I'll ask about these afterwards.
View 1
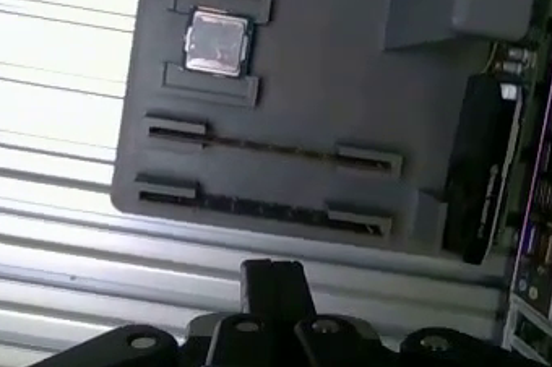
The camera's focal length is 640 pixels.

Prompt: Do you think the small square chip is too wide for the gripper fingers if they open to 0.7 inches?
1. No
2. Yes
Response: 2

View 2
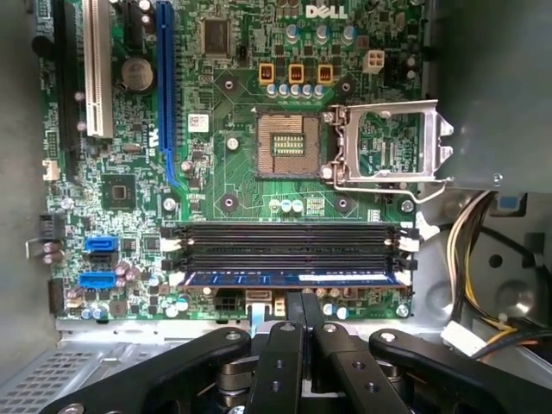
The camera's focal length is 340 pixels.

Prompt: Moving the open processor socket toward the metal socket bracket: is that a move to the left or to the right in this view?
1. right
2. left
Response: 1

